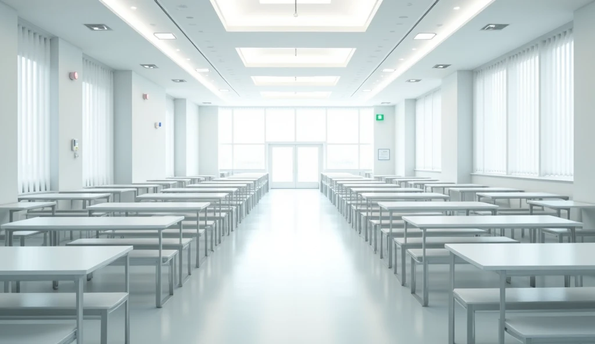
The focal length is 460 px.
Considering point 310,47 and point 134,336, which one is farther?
point 310,47

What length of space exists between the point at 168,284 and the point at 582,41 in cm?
690

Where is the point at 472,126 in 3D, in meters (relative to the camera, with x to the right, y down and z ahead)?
(4.73, -1.22, 12.35)

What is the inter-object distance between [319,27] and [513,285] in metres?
5.84

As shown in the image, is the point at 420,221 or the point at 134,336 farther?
the point at 420,221

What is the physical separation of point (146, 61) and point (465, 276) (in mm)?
8552

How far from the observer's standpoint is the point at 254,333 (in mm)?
3359

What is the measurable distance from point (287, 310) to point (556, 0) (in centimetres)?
606

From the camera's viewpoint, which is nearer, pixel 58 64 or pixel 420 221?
pixel 420 221

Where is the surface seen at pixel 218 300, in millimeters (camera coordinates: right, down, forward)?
(-729, 1183, 4188)

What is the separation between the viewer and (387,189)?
8.48 meters

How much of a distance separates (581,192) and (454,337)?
5.36 m

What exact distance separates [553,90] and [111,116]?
32.8ft

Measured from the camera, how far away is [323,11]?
341 inches

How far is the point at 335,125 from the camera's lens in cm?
2034

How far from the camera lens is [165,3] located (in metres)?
6.90

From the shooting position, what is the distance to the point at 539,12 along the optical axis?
7.31 metres

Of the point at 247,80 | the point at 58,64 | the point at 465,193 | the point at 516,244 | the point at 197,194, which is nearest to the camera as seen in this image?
the point at 516,244

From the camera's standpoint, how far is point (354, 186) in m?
9.55

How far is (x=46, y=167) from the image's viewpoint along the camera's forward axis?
845cm

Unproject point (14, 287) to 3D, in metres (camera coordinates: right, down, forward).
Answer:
(-2.71, 1.10, 4.36)

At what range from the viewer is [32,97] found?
7941mm

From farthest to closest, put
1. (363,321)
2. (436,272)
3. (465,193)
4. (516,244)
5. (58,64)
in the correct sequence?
(465,193) > (58,64) > (436,272) > (363,321) > (516,244)
